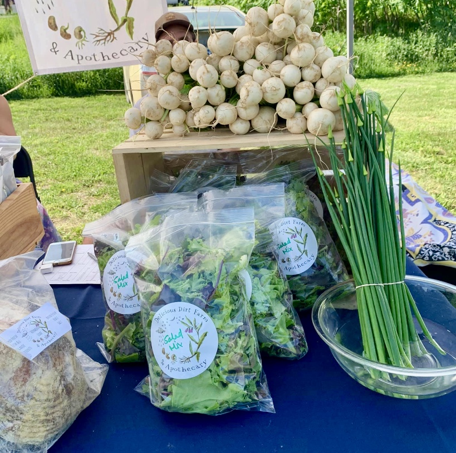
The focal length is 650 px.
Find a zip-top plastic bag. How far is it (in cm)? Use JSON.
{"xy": [199, 314], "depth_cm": 93.4}
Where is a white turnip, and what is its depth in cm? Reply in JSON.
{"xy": [257, 20], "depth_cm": 116.2}
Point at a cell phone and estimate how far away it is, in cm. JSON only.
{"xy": [60, 253], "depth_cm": 140.8}
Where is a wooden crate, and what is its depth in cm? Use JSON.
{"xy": [217, 139], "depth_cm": 116.9}
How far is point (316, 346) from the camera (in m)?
1.075
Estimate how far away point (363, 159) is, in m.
1.016
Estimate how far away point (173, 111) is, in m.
1.195
